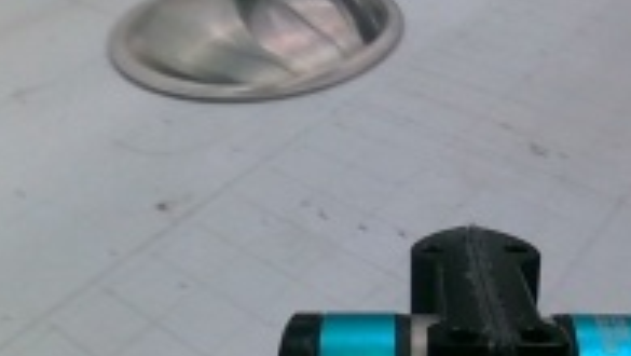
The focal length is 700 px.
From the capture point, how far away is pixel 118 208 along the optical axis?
266mm

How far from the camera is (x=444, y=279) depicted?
0.084 m

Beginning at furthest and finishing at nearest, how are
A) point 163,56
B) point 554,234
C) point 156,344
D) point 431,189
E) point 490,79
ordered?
1. point 163,56
2. point 490,79
3. point 431,189
4. point 554,234
5. point 156,344

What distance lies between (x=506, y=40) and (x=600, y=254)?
16.4cm

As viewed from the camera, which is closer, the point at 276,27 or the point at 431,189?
the point at 431,189

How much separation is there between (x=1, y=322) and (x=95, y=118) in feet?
0.388

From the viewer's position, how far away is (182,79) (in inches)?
13.17

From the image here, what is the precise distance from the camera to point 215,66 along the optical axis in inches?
13.40

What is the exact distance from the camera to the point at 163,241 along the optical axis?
0.818 feet

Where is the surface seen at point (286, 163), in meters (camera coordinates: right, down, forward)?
(-0.011, -0.005, 0.283)

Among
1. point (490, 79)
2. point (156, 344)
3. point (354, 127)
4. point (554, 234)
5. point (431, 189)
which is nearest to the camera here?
point (156, 344)

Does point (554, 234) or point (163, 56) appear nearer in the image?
point (554, 234)

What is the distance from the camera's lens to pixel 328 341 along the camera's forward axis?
78 mm

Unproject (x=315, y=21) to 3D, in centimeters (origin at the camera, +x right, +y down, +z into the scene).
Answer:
(0.1, -7.9, 37.1)

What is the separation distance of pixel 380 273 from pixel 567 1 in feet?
0.797

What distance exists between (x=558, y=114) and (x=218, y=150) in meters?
0.144

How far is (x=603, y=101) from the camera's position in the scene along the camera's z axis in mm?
304

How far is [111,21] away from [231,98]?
12.0cm

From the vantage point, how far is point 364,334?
0.078m

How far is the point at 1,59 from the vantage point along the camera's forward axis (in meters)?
0.371

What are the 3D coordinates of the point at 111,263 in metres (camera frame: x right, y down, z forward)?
(-0.067, 0.029, 0.242)

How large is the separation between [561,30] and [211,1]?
185mm

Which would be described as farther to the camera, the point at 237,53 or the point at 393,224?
the point at 237,53
